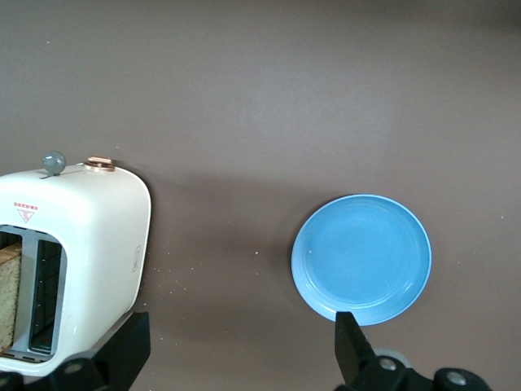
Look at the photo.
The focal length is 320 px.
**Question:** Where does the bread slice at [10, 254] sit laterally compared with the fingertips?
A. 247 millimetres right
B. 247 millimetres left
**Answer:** B

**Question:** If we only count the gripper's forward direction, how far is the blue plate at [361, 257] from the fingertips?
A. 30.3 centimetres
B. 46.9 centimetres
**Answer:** A

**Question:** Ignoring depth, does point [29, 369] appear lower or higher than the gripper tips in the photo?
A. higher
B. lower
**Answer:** B

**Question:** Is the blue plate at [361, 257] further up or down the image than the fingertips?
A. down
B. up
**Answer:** B

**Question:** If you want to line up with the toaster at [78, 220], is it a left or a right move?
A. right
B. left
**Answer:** B

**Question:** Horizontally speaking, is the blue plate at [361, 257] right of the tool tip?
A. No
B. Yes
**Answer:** B

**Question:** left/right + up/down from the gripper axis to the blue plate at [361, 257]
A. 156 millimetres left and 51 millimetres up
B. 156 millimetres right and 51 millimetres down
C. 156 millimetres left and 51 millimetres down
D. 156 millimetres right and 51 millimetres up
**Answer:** B

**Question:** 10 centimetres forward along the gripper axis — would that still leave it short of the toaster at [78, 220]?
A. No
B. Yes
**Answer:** B

